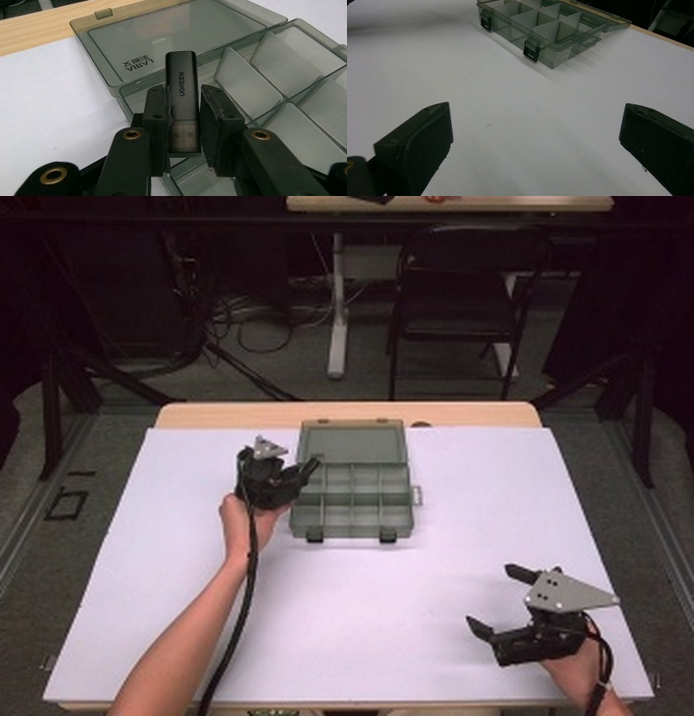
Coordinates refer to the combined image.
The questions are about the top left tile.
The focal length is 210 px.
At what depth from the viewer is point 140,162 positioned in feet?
0.197

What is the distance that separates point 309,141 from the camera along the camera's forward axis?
0.474 ft

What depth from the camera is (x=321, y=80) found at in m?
0.165

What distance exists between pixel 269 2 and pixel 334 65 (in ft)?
0.506

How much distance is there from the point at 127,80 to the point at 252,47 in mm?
123

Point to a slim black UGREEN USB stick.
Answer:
(182,100)

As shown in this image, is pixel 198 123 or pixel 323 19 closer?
pixel 198 123

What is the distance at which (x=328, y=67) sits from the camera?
197 mm

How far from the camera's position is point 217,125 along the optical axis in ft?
0.262

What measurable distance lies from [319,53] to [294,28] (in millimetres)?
35

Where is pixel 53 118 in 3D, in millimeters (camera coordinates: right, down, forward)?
(-98, 16, 171)

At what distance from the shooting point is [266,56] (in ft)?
0.670

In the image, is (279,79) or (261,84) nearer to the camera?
(261,84)

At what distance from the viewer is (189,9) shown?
0.884ft

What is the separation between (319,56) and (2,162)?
0.906 feet

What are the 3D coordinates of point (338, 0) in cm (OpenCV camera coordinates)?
(25.0, -14.8, 32.8)

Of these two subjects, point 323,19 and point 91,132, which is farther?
point 323,19

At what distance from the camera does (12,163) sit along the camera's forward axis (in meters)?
0.146
